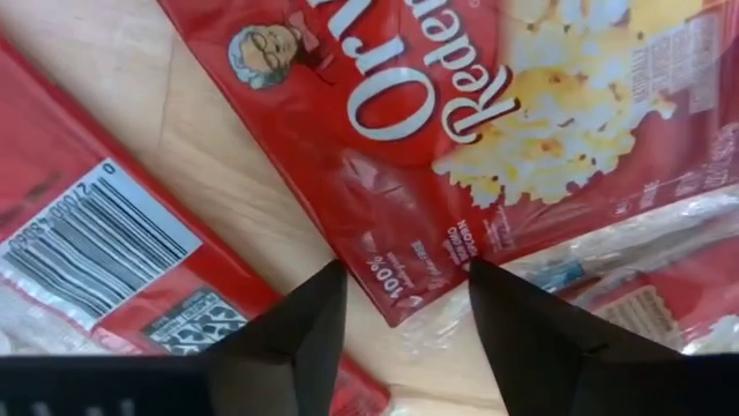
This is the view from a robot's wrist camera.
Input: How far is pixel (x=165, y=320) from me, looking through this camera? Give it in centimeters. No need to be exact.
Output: 9 centimeters
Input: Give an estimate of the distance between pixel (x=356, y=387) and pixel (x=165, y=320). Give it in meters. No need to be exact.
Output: 0.06 meters
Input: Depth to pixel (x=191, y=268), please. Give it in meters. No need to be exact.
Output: 0.09 meters
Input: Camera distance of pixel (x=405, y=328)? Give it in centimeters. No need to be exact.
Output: 11 centimeters
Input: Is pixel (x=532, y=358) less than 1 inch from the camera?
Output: no
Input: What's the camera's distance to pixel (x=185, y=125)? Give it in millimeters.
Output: 75 millimeters
